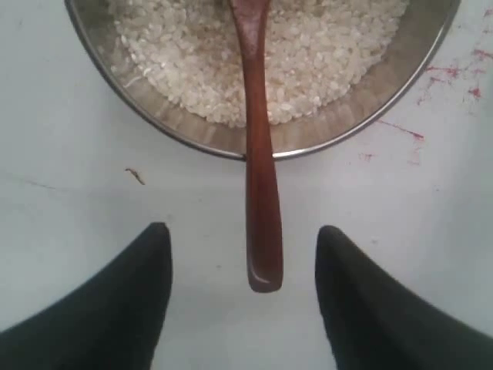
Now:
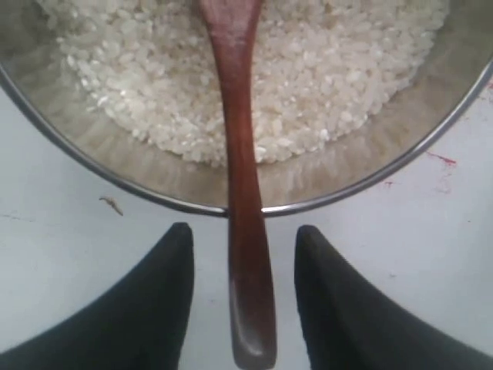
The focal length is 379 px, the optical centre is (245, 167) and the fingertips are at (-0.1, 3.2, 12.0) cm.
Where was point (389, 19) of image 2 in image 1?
[364, 9]
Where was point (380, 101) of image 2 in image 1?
[360, 73]
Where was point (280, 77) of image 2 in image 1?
[283, 54]
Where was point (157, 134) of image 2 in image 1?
[187, 99]
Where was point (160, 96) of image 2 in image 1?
[190, 68]
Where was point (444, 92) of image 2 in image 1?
[406, 62]
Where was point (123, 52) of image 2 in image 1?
[163, 33]
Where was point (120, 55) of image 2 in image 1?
[161, 35]
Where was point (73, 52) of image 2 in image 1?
[126, 33]
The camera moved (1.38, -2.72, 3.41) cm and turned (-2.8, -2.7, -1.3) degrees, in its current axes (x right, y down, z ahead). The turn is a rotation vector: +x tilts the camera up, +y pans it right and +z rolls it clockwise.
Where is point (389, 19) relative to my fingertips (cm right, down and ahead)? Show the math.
Same point in image 1: (364, 9)
Lens distortion: small
Corrected for the turn = (364, 9) rotated by (2.8, 2.7, 1.3) degrees = (391, -13)
Disparity in y = -13 - 19 = -32 px
Pixels from centre = -13 - 167 = -180 px
Depth = (focal length * move down - pixels from centre * move ahead) / disparity = (379 * (-2.72) - (-180) * 3.41) / (-32) = (-1030.88 - (-613.8)) / (-32) = -417.08 / (-32) = 13.0 cm
Right of the camera = (x - centre x) * depth / focal length = (389 - 245) * 13.0 / 379 = 4.9 cm
Down from the camera = (y - centre y) * depth / focal length = (19 - 167) * 13.0 / 379 = -5.1 cm
From the fingertips = (right, down, depth) - fingertips = (4.9, -5.1, 13.0) - (-0.1, 3.2, 12.0) = (5.0, -8.3, 1.0) cm
Is that point where the fingertips would close? no
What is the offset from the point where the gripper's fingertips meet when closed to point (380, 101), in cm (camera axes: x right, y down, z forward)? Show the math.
Same point in image 1: (360, 73)
Lens distortion: small
Corrected for the turn = (360, 73) rotated by (2.8, 2.7, 1.3) degrees = (384, 54)
Disparity in y = 54 - 101 = -47 px
Pixels from centre = 54 - 167 = -113 px
Depth = (focal length * move down - pixels from centre * move ahead) / disparity = (379 * (-2.72) - (-113) * 3.41) / (-47) = (-1030.88 - (-385.33)) / (-47) = -645.55 / (-47) = 13.7 cm
Right of the camera = (x - centre x) * depth / focal length = (380 - 245) * 13.7 / 379 = 4.9 cm
Down from the camera = (y - centre y) * depth / focal length = (101 - 167) * 13.7 / 379 = -2.4 cm
From the fingertips = (right, down, depth) - fingertips = (4.9, -2.4, 13.7) - (-0.1, 3.2, 12.0) = (5.0, -5.6, 1.7) cm
Is that point where the fingertips would close? no
